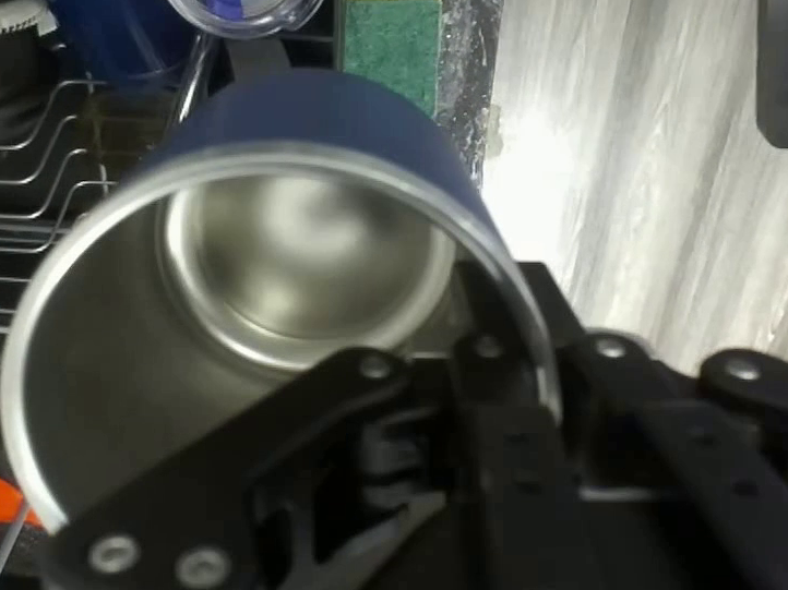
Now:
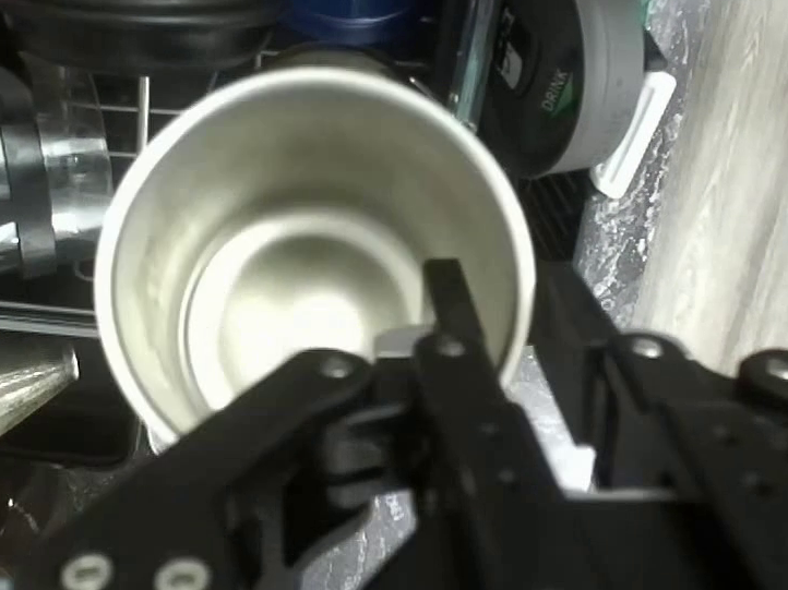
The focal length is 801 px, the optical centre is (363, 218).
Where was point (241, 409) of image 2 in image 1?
on the gripper
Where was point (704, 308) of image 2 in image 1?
[659, 221]
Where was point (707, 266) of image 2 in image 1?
[662, 182]
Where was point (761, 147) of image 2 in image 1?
[712, 66]
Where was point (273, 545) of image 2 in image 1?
on the gripper
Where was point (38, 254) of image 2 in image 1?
out of view
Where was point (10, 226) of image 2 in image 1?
out of view
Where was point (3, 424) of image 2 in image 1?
out of view
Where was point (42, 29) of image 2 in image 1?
out of view
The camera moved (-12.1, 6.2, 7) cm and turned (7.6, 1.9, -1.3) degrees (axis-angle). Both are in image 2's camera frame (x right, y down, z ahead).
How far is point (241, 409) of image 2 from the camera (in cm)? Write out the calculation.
Match in image 1: it moves with the camera, so can't triangulate
Depth by eye ≈ 10.9 cm
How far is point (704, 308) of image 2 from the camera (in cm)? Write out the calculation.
Match in image 1: (659, 221)
Lens distortion: small
Without the rotation = (659, 221) rotated by (-7.6, -1.9, 1.3) degrees = (631, 334)
Disparity in x = 631 - 704 = -73 px
Pixels from centre = 631 - 363 = 268 px
Depth = (focal length × move right - pixels from centre × move ahead) / disparity = (801 × (-12.1) - 268 × 7) / (-73) = (-9692.1 - 1876) / (-73) = -11568.1 / (-73) = 158.5 cm
